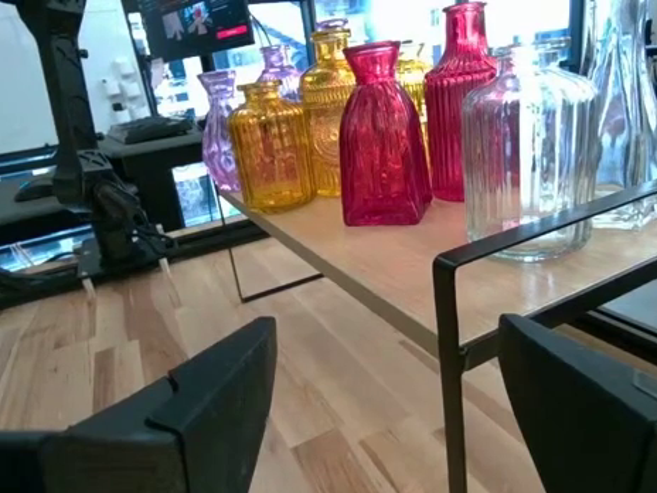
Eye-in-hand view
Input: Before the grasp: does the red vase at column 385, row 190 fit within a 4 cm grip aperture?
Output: Nope.
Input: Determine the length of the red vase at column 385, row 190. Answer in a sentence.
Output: It measures roughly 11.0 cm.
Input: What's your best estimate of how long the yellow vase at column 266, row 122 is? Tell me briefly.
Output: Roughly 9.7 cm.
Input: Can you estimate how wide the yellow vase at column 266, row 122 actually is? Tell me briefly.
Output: roughly 5.7 cm
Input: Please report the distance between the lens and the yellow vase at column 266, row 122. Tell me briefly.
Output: Around 34.2 cm.
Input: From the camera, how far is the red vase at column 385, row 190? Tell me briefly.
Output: 29.4 cm.
